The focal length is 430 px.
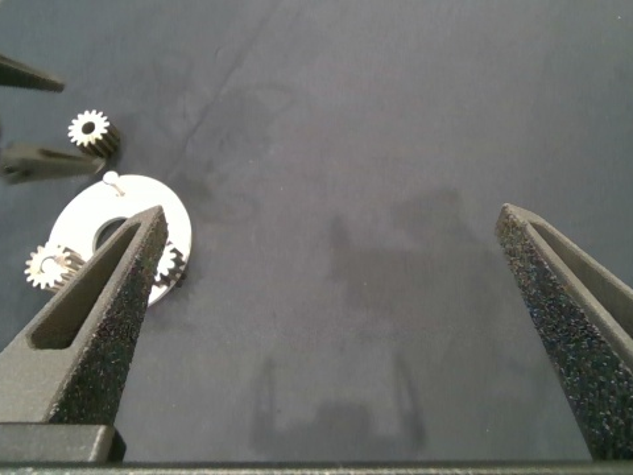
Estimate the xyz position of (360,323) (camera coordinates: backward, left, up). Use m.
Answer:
(-0.366, -0.037, -0.073)

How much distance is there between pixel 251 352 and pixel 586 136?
36.8cm

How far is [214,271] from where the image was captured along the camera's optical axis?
0.39 m

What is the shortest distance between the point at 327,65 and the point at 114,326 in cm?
42.8

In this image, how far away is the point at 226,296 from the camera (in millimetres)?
379

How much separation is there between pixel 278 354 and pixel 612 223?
12.24 inches

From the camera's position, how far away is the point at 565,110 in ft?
1.40

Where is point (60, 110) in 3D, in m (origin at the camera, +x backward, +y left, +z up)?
(-0.459, 0.286, 0.142)

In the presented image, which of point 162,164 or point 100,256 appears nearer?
point 100,256

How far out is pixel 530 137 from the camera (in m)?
0.42

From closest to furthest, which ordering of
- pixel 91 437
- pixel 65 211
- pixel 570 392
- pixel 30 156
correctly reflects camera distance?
pixel 91 437
pixel 570 392
pixel 30 156
pixel 65 211

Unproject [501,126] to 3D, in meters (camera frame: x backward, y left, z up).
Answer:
(-0.423, -0.178, 0.108)

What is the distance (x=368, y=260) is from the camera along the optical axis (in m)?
0.38

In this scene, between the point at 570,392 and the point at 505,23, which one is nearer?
the point at 570,392

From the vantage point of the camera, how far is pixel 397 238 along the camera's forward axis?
1.280ft

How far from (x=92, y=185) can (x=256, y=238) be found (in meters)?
0.18

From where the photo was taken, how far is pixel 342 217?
1.309 feet

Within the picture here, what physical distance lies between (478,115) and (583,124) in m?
0.10

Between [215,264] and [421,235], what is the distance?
18.8 cm

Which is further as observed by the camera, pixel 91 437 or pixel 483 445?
pixel 483 445

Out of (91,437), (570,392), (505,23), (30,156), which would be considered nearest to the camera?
(91,437)

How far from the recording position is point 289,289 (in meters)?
0.38

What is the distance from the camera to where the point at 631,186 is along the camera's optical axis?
0.40 meters
